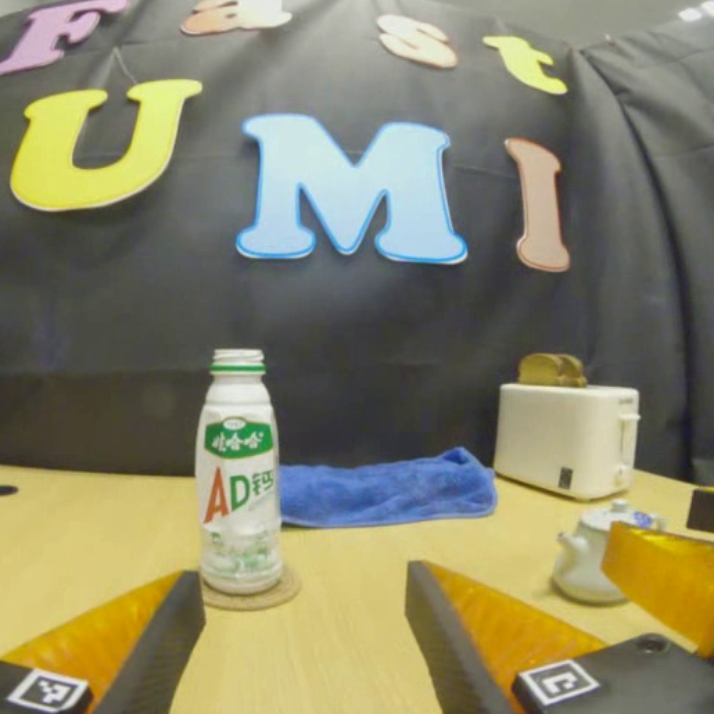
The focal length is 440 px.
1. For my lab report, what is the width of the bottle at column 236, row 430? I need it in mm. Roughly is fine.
Approximately 64 mm
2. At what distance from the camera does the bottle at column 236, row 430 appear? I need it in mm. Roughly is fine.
Approximately 322 mm
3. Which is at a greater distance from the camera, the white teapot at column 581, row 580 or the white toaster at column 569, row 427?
The white toaster
